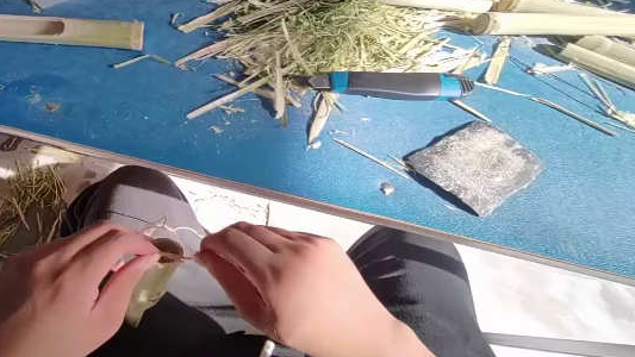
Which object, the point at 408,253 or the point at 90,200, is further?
the point at 408,253

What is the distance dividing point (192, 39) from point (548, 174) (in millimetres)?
363

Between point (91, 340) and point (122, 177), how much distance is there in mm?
369

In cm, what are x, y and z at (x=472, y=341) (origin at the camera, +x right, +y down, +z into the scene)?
(15.7, 23.1, 58.0)

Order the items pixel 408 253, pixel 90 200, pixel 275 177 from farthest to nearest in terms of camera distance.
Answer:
pixel 408 253, pixel 90 200, pixel 275 177

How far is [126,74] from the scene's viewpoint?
300 mm

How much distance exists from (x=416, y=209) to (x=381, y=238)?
391 millimetres

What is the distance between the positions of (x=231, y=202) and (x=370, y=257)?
63.5cm

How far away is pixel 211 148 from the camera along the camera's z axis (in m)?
0.300

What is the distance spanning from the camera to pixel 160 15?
34.7cm

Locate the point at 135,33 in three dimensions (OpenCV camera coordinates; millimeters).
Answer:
(-162, -172, 291)

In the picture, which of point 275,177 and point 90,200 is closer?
point 275,177

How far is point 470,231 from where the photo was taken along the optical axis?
0.348m

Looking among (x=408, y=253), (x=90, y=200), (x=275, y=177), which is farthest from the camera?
(x=408, y=253)

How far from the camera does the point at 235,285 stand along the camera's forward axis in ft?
0.955

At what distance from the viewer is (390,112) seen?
15.26 inches

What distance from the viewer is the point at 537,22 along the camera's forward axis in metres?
0.493

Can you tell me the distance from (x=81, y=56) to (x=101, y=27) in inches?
1.71

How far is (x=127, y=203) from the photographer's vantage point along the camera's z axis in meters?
0.519

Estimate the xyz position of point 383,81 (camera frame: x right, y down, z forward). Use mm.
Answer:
(62, -123, 377)

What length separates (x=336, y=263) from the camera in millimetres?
296

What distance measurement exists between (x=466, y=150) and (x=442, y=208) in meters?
0.079
